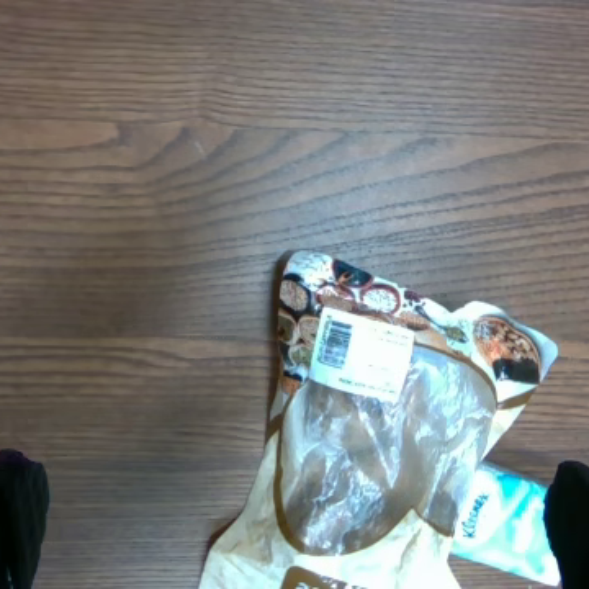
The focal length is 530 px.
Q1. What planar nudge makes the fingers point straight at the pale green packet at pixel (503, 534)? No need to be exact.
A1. Translate 12cm right and 18cm down.

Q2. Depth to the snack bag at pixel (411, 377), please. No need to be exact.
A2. 27cm, roughly.

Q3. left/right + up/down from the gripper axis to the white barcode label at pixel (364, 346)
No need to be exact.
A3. Move 4cm right and 7cm down.

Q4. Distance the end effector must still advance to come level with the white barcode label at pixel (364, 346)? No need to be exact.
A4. Still 16cm.

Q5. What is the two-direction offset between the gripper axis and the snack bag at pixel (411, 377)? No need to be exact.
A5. The gripper should go 6cm right and 8cm down.

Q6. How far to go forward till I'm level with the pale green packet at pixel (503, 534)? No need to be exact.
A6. Still 14cm.

